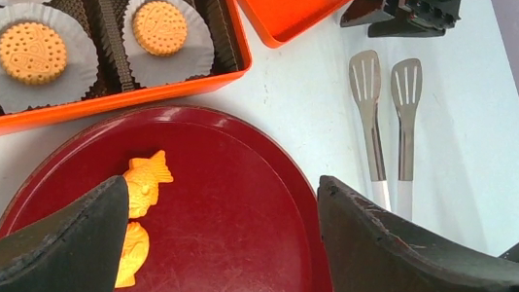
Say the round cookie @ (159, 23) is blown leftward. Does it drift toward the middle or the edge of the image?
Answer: the edge
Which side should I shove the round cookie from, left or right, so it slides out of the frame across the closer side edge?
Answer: right
